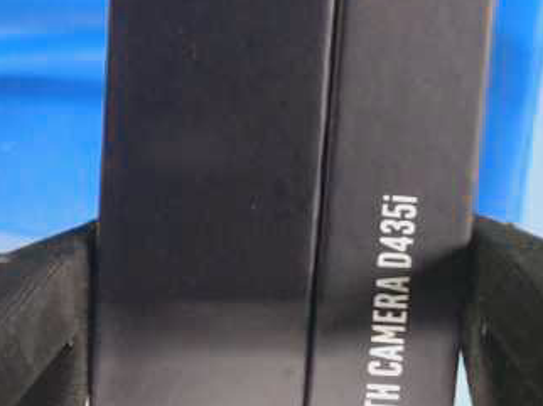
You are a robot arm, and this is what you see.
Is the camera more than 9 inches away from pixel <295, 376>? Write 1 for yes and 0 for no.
0
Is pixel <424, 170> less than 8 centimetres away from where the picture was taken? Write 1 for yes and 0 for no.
0
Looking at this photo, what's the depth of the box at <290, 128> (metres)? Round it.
0.14 metres
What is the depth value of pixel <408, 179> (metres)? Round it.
0.14 metres
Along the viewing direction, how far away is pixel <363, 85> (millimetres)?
138 millimetres
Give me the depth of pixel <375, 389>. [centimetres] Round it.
15 centimetres
